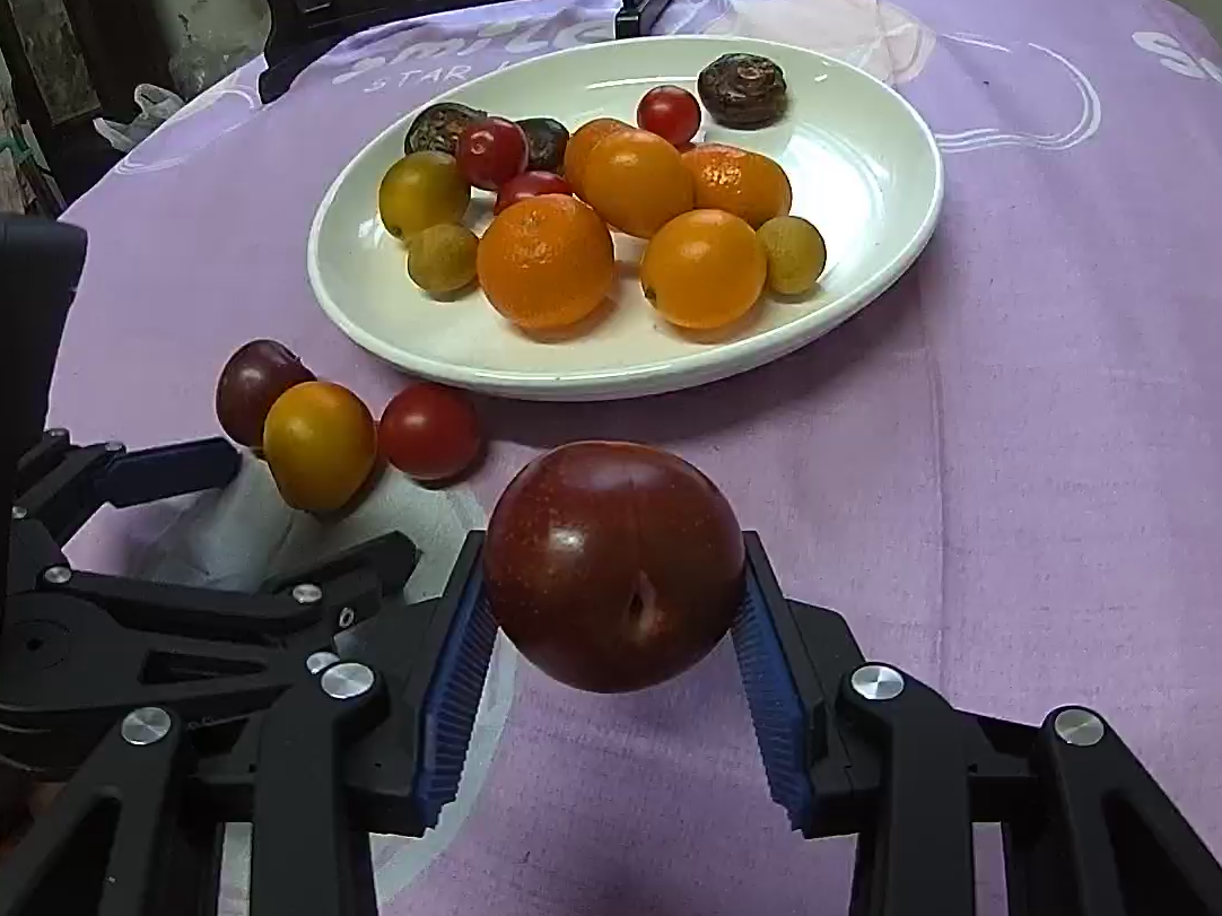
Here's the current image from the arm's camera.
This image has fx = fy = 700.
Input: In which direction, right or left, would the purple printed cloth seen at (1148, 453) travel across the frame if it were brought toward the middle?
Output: left
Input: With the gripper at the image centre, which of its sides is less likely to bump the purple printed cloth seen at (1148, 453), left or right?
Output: left
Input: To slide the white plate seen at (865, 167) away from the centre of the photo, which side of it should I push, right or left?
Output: left
